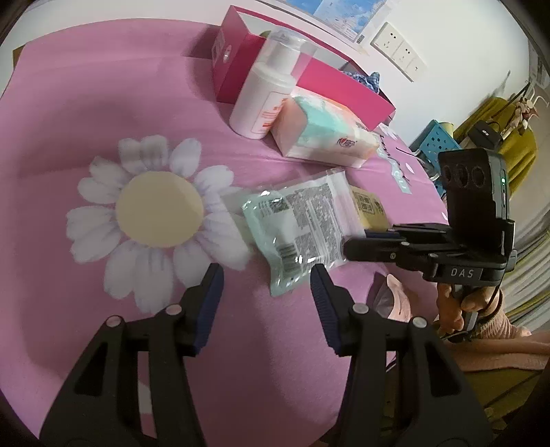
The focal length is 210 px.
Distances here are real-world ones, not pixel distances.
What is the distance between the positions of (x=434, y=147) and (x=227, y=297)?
3.377 feet

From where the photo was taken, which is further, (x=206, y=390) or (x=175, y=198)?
(x=175, y=198)

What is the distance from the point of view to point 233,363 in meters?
0.099

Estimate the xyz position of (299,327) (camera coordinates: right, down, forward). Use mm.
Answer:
(22, 76, 128)

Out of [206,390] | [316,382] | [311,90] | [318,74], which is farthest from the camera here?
[311,90]

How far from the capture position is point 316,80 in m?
0.217

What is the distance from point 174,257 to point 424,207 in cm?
45.1

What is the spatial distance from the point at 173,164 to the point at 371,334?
0.164 m

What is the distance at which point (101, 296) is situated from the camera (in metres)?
0.085

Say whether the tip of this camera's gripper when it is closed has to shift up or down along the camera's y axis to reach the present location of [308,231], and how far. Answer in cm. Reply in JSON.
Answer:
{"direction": "up", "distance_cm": 2.4}

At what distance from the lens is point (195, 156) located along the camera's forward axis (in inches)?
6.40

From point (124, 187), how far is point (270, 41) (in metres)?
0.164

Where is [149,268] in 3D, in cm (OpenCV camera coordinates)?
(-6.8, 3.1, 10.8)

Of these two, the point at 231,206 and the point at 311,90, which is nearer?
the point at 231,206

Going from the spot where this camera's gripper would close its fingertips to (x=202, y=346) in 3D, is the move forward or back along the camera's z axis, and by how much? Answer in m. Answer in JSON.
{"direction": "back", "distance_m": 0.059}

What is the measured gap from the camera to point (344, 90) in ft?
0.779

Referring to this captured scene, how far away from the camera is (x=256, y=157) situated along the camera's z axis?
19.5 cm

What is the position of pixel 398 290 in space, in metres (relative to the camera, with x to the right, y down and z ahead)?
(0.128, 0.073, 0.168)

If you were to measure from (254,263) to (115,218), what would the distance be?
0.099 metres

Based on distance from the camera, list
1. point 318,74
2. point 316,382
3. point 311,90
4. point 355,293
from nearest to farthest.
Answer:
point 316,382 < point 355,293 < point 318,74 < point 311,90

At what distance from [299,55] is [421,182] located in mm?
448

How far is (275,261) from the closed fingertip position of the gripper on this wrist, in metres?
0.011

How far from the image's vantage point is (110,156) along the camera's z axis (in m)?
0.127

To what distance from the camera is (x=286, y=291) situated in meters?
0.138

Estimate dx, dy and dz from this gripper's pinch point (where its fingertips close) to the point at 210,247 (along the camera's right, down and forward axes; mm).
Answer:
(-36, -14, 2)

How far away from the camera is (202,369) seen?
0.090m

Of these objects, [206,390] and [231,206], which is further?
[231,206]
